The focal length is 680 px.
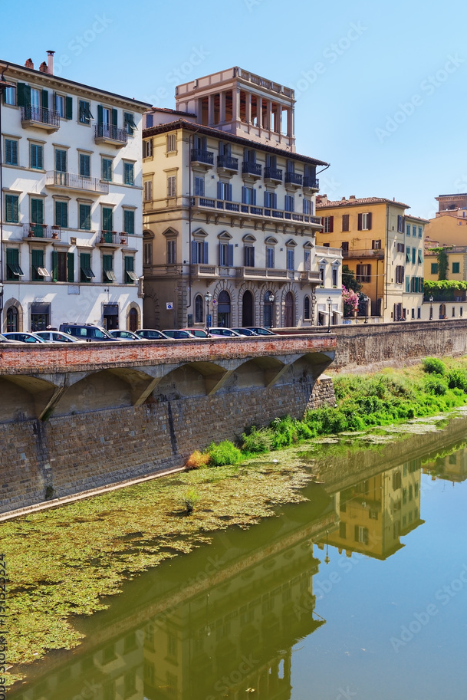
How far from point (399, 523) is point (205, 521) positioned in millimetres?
7541

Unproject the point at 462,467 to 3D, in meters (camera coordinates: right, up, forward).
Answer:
(11.27, -5.77, 33.56)

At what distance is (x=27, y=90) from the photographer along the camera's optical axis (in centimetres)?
3356

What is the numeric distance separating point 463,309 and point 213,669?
69664mm

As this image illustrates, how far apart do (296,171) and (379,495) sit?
102ft

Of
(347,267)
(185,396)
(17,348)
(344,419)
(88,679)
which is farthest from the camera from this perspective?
(347,267)

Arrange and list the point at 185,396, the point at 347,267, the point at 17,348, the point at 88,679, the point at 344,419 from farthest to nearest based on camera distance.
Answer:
1. the point at 347,267
2. the point at 344,419
3. the point at 185,396
4. the point at 17,348
5. the point at 88,679

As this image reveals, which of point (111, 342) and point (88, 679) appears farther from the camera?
point (111, 342)

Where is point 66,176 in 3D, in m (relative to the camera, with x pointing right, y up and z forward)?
(-8.72, 9.04, 35.72)

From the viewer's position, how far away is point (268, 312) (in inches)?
1987

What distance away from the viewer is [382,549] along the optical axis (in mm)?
22816

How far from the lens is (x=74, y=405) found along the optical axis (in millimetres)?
24663

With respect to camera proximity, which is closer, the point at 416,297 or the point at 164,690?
the point at 164,690

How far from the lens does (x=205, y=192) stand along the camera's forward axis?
44.6 meters

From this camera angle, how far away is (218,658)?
638 inches

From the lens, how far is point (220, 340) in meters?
29.6

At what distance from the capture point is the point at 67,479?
23736 millimetres

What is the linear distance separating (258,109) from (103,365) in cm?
3225

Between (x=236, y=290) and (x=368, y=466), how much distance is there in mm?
19012

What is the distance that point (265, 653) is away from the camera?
16.3 metres

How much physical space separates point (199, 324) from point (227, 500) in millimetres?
21167

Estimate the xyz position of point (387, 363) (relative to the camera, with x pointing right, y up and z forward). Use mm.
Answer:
(11043, -988, 48919)
